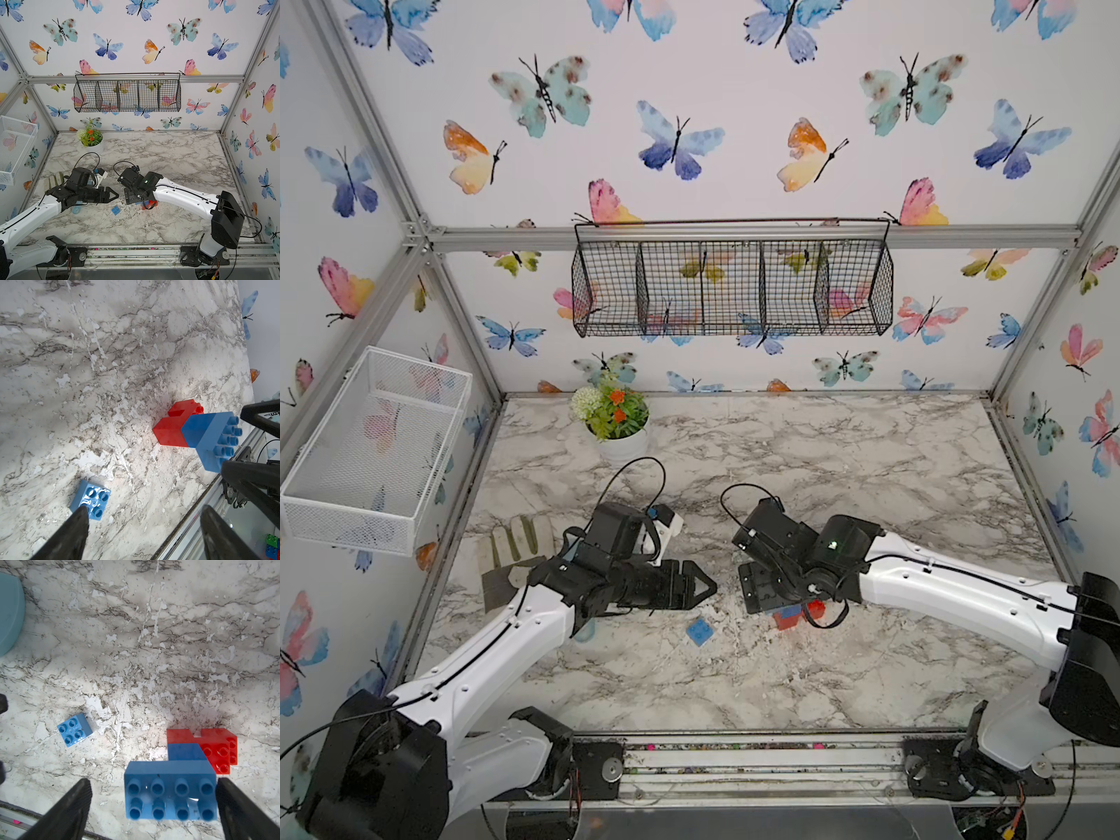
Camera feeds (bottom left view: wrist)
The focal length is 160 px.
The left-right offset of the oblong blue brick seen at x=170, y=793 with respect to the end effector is 1.3 centimeters right.
